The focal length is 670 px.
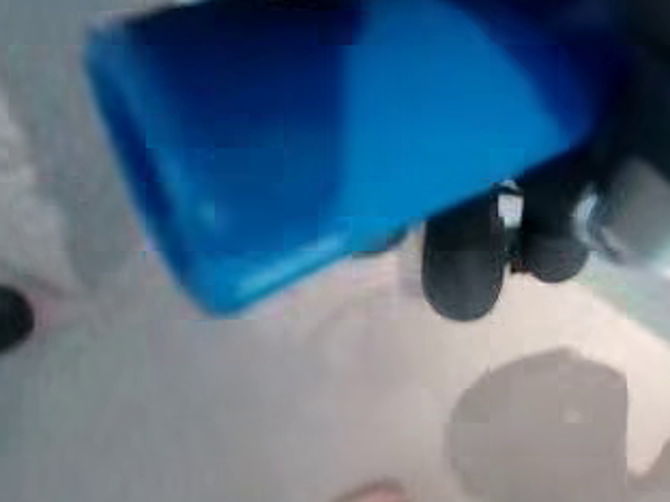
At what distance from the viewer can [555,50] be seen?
0.099 metres

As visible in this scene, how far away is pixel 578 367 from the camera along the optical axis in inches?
33.82

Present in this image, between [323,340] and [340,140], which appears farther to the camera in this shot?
[323,340]

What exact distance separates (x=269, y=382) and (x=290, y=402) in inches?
1.43

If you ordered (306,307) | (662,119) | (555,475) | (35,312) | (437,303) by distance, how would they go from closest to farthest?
(662,119) → (437,303) → (35,312) → (306,307) → (555,475)

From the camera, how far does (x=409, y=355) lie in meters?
0.746

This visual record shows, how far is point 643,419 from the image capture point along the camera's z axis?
0.955 m

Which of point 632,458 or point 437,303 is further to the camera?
point 632,458

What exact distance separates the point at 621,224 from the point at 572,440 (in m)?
0.904

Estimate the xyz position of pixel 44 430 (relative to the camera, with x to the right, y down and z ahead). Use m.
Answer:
(-0.252, 0.160, 0.624)

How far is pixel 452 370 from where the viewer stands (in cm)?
77.7

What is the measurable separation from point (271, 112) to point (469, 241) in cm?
5.2

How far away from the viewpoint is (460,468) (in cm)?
84.3

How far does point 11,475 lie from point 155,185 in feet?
2.052

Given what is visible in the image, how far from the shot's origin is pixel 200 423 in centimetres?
68.2

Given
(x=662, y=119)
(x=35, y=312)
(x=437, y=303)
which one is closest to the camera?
(x=662, y=119)

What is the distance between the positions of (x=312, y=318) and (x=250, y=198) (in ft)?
1.976

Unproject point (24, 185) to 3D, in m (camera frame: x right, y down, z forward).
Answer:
(-0.230, -0.046, 0.558)

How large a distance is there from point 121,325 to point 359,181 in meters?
0.571

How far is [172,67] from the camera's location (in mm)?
87

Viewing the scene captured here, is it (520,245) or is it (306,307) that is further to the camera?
(306,307)

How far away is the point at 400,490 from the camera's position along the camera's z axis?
81.9 cm

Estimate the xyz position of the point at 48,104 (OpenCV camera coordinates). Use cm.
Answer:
(-20.5, -10.4, 54.4)
